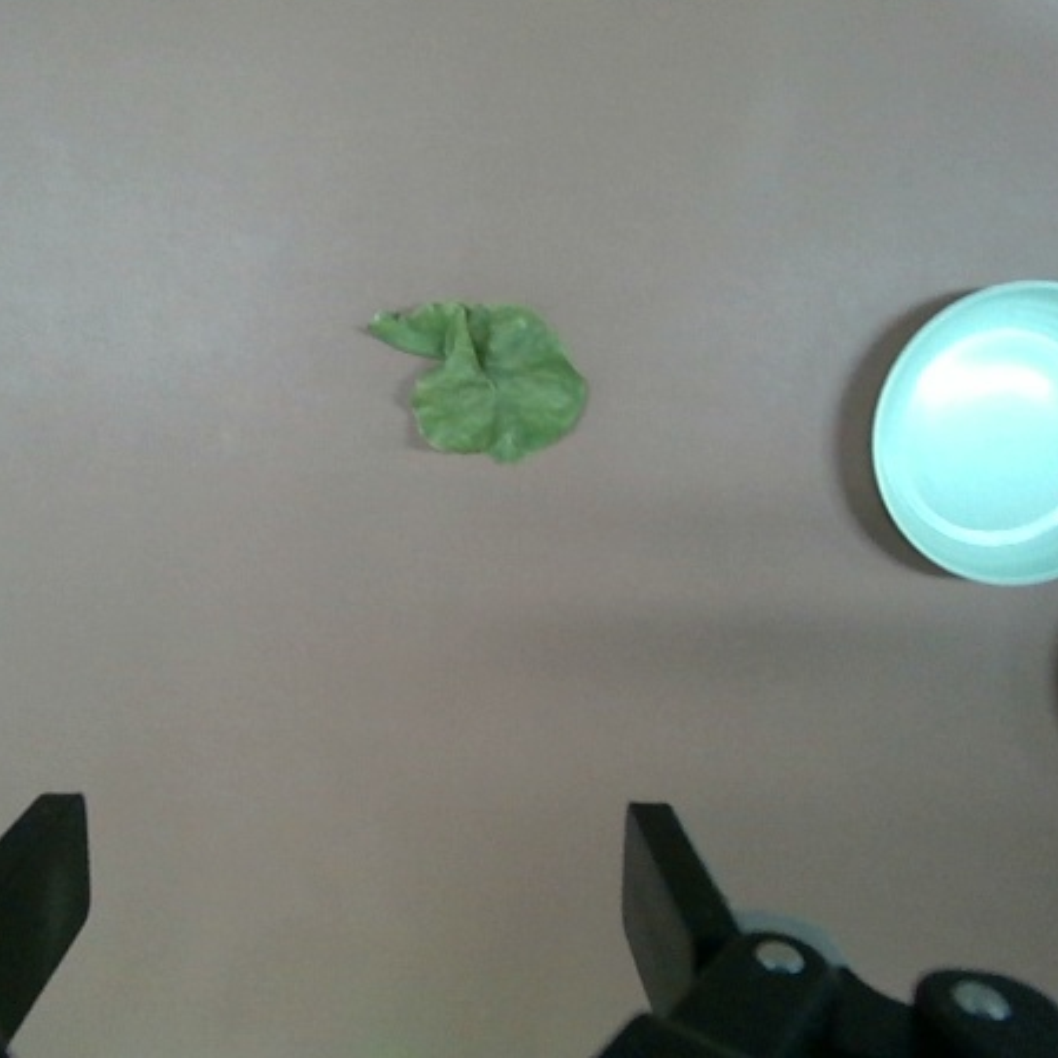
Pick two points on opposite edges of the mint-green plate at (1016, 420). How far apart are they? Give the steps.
Real span ~ 19.8 cm
Opposite edges: (1016, 283), (1016, 583)
Apparent span = 583 - 283 = 300 px
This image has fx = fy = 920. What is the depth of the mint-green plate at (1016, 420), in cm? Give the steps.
Depth = focal length * real span / apparent span = 920 * 19.8 / 300 = 60.7 cm
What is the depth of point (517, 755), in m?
0.65
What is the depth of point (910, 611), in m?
0.64
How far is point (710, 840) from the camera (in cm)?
66.0
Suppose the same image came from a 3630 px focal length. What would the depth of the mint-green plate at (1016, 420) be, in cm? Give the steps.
Depth = focal length * real span / apparent span = 3630 * 19.8 / 300 = 239.6 cm
